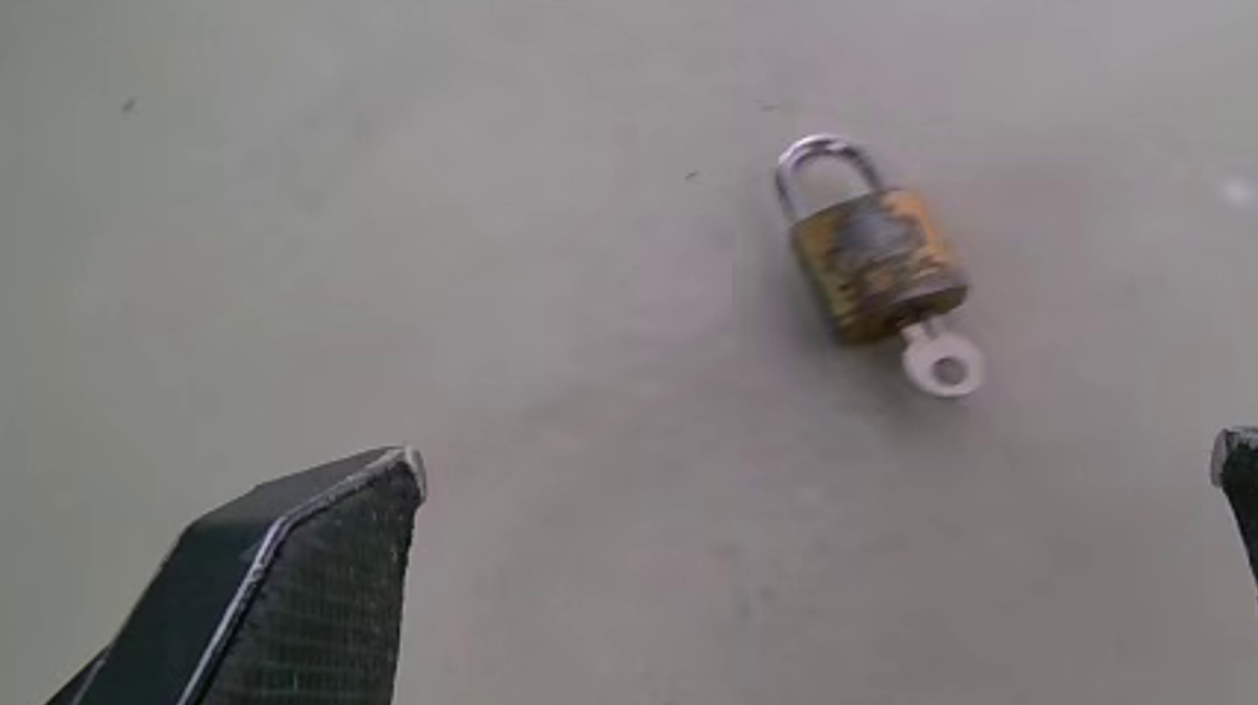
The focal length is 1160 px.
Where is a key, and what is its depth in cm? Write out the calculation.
Pixel: (939, 356)
Edges: (908, 327), (970, 389)
Span in the image = sqrt((970 - 908)^2 + (389 - 327)^2) = 88 px
True span ≈ 1.5 cm
Distance from the camera = focal length * true span / span in the image = 1160 * 1.5 / 88 = 19.8 cm
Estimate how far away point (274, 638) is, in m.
0.070
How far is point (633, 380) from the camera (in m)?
0.205
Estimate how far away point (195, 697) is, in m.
0.062
